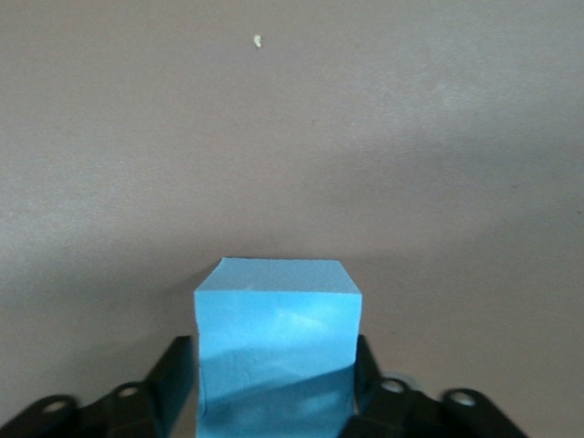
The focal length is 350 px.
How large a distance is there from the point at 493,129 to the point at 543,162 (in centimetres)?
3.3

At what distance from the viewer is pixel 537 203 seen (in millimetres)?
184

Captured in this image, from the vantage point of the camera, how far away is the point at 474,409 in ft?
0.318

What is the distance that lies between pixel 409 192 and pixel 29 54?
0.191 m

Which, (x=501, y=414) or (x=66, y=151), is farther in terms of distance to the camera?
(x=66, y=151)

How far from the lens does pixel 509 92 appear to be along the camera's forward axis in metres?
0.178

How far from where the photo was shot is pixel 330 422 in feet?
0.425

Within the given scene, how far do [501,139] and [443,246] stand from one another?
6.3cm

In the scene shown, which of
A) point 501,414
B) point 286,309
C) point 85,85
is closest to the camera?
point 501,414

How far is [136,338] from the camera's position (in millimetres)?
176

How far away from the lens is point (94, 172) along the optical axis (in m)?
0.167

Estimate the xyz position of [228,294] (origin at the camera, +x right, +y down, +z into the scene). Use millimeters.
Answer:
(-23, 25, 122)

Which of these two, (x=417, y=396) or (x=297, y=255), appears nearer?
(x=417, y=396)

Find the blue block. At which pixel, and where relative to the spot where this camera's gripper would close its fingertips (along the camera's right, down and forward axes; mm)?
(276, 342), offset (5, -17, -39)

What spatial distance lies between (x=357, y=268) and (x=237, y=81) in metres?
0.109

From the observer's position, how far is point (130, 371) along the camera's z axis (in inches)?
7.00

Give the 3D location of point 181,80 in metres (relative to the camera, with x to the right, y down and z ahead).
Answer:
(-0.054, -0.066, 0.167)

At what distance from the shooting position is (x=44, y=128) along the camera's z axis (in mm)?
164
